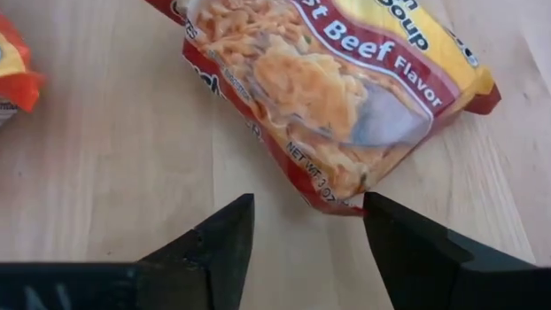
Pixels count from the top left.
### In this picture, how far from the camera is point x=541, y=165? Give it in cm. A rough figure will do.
Approximately 14 centimetres.

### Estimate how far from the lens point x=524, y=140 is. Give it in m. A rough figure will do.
Looks like 0.15 metres.

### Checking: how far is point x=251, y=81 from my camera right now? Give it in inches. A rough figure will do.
About 4 inches.

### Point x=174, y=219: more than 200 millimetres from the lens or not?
Nope.

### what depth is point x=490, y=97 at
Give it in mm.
Roughly 134 millimetres from the viewpoint.

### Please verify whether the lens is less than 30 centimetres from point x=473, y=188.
Yep.

